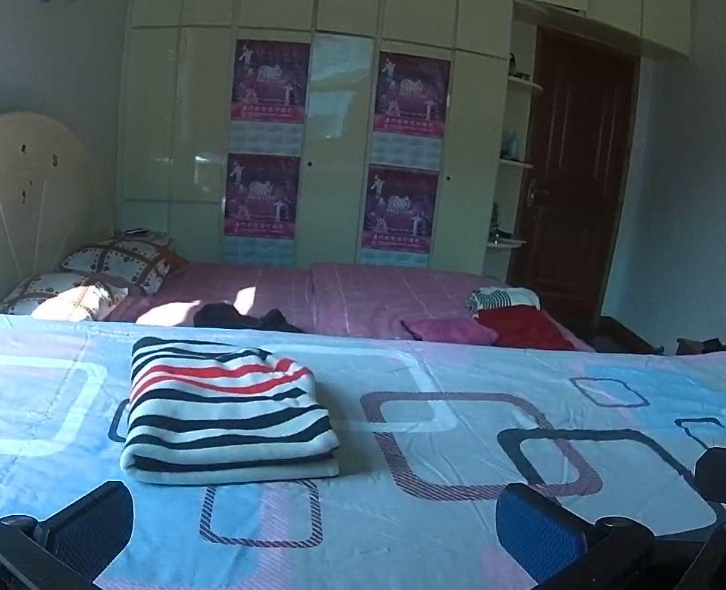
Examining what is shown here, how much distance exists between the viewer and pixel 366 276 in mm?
2347

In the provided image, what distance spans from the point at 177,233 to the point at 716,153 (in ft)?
10.462

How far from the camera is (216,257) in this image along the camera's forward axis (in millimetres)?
2980

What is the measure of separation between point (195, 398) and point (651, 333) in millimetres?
3579

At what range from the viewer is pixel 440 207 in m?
3.081

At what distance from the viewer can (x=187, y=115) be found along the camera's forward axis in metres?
2.724

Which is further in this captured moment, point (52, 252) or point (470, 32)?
point (470, 32)

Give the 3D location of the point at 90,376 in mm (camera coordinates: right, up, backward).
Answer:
(-368, -104, -682)

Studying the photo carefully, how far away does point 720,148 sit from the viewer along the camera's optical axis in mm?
2752

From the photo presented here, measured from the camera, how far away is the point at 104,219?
96.97 inches

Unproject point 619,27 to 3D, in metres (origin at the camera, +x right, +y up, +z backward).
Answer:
(1.582, 1.665, -2.857)

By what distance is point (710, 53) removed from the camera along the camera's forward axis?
2.735 meters

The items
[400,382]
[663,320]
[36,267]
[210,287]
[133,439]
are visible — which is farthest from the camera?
[663,320]

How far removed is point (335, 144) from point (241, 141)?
49.5cm

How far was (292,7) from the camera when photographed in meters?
2.624

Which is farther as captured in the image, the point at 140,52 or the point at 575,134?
the point at 575,134

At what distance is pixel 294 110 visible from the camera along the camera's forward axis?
9.200 feet

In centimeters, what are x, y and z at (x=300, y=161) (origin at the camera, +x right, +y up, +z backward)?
(-32.3, 71.1, -289.5)

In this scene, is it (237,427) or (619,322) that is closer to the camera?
(237,427)

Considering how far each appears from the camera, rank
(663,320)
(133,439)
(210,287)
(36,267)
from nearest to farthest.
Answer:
(133,439) < (36,267) < (210,287) < (663,320)

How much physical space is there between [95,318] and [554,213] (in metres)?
3.106

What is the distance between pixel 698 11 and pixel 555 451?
140.69 inches

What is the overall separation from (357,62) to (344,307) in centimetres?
155.9
